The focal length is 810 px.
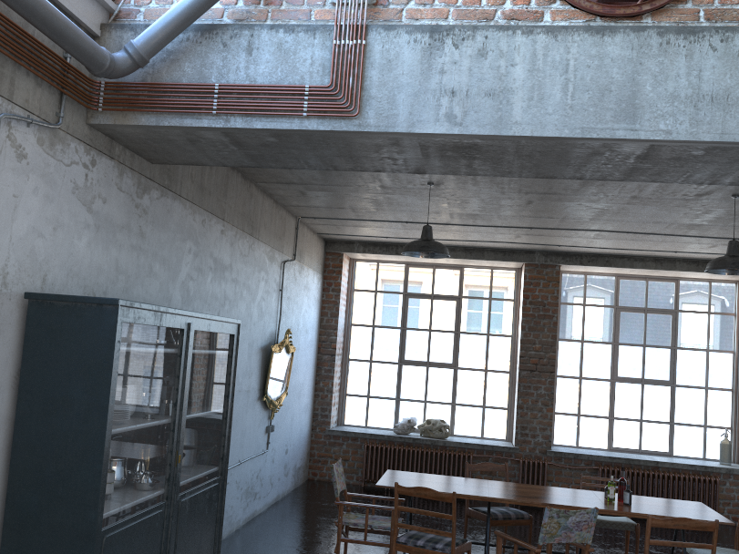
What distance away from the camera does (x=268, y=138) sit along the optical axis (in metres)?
5.16

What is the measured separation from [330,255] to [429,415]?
3158 millimetres

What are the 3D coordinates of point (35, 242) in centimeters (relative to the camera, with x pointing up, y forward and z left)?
(20, 459, 193)

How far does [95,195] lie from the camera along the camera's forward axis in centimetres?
528

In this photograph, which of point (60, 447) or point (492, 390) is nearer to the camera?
point (60, 447)

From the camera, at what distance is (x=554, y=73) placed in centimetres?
474

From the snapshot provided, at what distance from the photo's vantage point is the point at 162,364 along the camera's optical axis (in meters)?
5.15

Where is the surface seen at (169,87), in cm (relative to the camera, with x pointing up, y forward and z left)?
(119, 501, 126)

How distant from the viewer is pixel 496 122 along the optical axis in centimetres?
475

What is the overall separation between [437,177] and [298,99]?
337 centimetres

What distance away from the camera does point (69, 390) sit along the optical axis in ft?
14.3

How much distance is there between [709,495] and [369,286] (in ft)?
20.1

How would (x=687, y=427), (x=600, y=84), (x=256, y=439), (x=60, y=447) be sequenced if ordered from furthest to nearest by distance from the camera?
(x=687, y=427) > (x=256, y=439) > (x=600, y=84) > (x=60, y=447)

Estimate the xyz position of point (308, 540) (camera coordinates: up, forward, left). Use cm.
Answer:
(-290, 887, 67)

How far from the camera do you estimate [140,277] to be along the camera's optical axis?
6083mm

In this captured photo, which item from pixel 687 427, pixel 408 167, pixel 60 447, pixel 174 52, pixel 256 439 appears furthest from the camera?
pixel 687 427

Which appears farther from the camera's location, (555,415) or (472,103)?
(555,415)

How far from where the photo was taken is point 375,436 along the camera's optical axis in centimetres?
1285

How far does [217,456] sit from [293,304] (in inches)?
196

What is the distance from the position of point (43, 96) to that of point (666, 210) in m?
6.77

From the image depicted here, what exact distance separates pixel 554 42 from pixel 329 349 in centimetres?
897

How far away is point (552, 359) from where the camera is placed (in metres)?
12.7

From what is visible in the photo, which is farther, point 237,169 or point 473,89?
point 237,169
